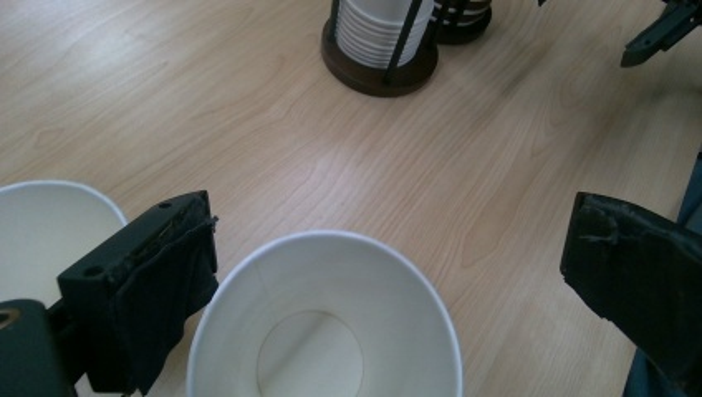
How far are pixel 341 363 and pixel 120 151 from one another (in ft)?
0.678

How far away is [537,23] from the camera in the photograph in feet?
1.284

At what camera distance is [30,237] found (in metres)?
0.152

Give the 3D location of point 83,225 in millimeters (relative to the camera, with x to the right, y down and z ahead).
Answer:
(-114, 12, 153)

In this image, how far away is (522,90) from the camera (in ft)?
1.117

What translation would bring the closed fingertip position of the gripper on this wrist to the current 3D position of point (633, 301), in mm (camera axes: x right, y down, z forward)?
(43, 13, -45)

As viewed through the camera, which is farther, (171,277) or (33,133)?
(33,133)

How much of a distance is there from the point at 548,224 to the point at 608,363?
0.328 feet

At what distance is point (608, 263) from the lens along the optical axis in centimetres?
7.2

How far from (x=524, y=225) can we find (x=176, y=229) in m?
0.261

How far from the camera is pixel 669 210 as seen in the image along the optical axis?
0.303 meters

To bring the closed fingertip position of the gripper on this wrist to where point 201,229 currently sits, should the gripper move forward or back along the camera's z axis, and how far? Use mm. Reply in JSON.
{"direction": "back", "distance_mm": 30}

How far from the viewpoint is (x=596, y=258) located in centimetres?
7.4

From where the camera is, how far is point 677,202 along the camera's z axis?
309mm

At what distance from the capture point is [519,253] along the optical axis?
0.262 metres

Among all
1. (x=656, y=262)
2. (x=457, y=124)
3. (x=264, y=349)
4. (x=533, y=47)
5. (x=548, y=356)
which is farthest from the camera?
(x=533, y=47)

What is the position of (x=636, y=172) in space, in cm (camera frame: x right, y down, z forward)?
(25.6, -2.2, 31.6)

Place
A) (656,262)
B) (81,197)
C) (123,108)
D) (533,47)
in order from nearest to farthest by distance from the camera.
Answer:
1. (656,262)
2. (81,197)
3. (123,108)
4. (533,47)

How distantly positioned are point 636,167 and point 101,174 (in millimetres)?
433

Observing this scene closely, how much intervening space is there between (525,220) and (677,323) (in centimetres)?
23.0

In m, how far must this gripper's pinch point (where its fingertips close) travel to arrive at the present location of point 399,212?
0.151

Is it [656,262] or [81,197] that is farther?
[81,197]

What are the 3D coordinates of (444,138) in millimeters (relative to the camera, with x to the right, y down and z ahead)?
(80, -50, 300)

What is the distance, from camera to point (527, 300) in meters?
0.247

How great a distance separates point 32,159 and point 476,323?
314mm

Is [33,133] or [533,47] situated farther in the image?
[533,47]

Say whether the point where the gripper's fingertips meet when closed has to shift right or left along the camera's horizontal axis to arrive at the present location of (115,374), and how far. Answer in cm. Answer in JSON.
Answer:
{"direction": "left", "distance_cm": 5.1}
